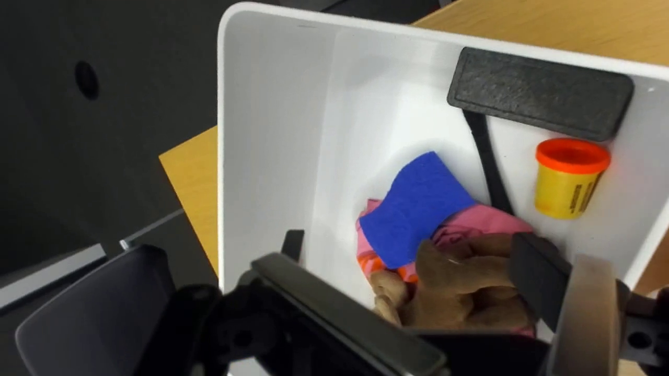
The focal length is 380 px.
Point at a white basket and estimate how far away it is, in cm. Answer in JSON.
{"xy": [335, 110], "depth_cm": 42.8}
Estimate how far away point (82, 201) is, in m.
2.54
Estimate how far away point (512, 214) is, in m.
0.37
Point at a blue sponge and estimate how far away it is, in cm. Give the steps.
Position in the image: (426, 197)
Edge pixels: (372, 248), (451, 174)
Span in pixels = √((451 − 372)² + (248 − 174)²) = 108 px
True span ≈ 11.2 cm
Distance = focal length × true span ÷ span in pixels = 380 × 11.2 ÷ 108 = 39.4 cm
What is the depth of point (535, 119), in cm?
30.3
